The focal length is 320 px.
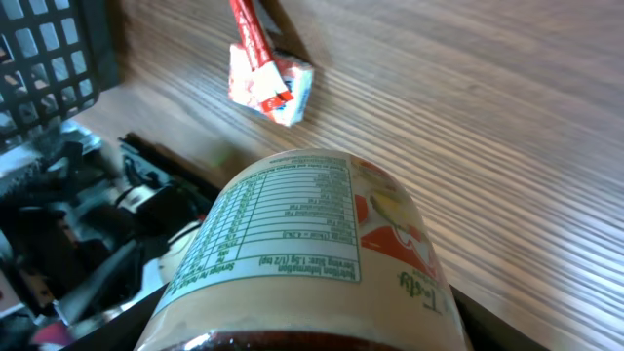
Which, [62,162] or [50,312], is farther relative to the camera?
[62,162]

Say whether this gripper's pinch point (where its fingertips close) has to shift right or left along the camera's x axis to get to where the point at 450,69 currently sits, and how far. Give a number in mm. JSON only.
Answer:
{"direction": "right", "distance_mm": 99}

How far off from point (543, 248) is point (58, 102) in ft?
1.664

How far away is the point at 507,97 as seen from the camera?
0.211 m

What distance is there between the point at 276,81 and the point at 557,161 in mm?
211

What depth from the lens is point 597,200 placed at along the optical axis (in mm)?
217

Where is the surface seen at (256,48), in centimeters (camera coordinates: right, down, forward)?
(-4.1, -9.9, 24.7)

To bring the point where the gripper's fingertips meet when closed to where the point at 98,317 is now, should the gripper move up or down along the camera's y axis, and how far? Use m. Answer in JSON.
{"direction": "down", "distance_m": 0.080}

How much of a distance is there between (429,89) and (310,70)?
3.80 inches

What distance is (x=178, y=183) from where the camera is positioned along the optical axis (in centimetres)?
44.2

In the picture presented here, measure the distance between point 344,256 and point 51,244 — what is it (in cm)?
32.0

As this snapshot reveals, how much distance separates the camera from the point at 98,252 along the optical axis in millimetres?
298

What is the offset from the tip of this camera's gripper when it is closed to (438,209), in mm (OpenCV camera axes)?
(117, -4, 190)

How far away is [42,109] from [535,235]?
0.499 m

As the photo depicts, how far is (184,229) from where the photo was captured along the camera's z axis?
0.426 m

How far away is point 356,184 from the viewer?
0.083 m

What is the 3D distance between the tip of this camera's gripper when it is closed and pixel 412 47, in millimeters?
195

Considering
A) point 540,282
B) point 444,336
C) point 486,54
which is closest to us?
point 444,336

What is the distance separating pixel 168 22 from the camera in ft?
1.077

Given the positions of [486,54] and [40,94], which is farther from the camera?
[40,94]

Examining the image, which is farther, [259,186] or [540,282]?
[540,282]

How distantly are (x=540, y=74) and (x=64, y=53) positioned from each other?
1.433ft

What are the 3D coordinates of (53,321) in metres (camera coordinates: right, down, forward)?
(-0.202, 0.116, 0.248)

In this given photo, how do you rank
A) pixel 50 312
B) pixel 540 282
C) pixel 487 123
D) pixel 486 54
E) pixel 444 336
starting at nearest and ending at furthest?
pixel 444 336 < pixel 486 54 < pixel 487 123 < pixel 50 312 < pixel 540 282

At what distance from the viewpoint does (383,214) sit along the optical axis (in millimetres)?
77

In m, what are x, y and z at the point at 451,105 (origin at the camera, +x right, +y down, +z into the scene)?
(0.105, -0.051, 0.232)

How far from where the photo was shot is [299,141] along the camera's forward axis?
1.069 feet
